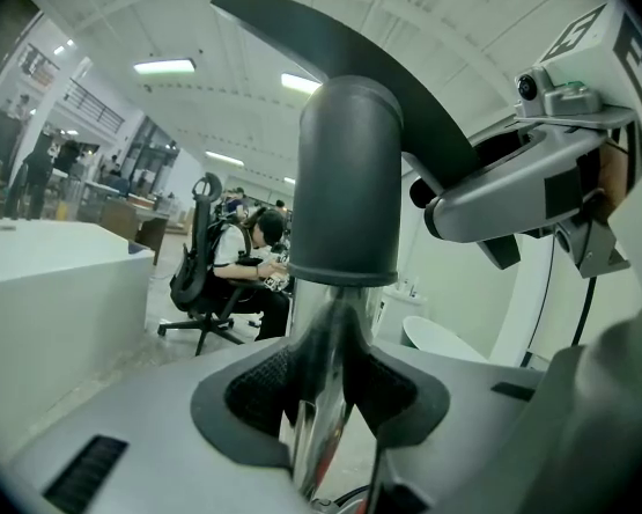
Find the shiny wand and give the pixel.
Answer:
(321, 433)

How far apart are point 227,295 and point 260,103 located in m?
2.998

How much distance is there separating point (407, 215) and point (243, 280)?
250.9 centimetres

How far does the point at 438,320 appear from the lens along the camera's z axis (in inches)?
64.09

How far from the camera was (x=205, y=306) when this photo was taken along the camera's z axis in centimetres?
90.8

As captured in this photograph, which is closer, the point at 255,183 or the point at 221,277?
the point at 221,277

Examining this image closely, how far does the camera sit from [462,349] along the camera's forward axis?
98.4 cm

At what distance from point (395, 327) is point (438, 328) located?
54.0cm

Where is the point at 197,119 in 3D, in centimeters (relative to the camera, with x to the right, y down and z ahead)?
(-277.1, -306.8, 277.4)

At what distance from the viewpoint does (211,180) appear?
901mm

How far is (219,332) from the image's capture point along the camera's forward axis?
3.587 ft

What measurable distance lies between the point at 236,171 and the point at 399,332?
5.500 metres

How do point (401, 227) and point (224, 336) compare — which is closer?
point (224, 336)

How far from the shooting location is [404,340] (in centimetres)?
93.2

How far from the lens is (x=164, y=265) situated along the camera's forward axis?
205.3 centimetres

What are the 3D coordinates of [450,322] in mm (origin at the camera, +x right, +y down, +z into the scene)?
(1304, 667, 1484)

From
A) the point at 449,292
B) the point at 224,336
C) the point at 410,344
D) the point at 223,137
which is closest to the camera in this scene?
the point at 410,344

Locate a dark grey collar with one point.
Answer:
[348,178]

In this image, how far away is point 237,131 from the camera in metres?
3.149
